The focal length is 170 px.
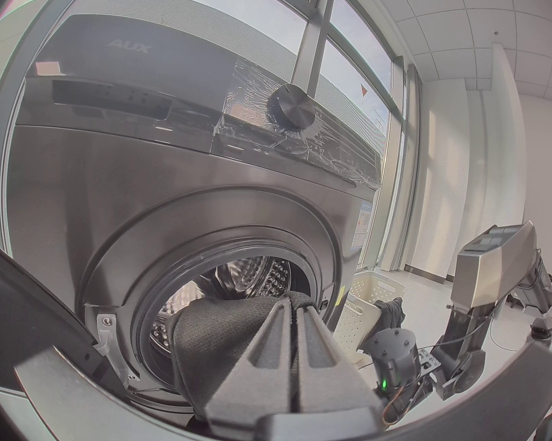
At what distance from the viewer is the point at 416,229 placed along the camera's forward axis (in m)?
1.889

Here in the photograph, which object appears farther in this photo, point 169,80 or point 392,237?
point 392,237

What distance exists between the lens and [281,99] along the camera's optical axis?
16.9 centimetres

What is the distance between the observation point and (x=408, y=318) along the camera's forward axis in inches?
38.89

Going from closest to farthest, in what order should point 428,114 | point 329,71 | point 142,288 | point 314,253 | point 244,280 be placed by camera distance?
point 142,288 → point 314,253 → point 244,280 → point 329,71 → point 428,114

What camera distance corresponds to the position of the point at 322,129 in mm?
231

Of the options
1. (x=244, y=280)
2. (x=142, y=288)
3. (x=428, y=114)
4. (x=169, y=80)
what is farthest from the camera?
(x=428, y=114)

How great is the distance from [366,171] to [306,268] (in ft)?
0.748

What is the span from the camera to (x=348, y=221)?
1.071 ft

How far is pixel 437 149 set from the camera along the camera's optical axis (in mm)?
1610

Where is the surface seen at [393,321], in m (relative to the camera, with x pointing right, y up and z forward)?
(0.455, -0.408, 0.537)

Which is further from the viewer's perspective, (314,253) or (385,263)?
(385,263)

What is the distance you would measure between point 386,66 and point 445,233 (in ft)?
7.426

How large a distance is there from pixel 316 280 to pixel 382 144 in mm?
2040

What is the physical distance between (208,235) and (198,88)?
150 millimetres

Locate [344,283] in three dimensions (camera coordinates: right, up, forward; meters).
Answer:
(0.163, -0.154, 0.385)

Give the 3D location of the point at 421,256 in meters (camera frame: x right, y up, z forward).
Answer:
(1.923, -0.512, 1.831)

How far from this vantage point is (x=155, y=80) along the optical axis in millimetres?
104

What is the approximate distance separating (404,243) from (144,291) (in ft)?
8.717

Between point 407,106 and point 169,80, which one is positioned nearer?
point 169,80

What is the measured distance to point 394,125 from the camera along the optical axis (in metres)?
1.646

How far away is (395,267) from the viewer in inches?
76.77

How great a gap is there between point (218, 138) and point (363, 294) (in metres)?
1.102
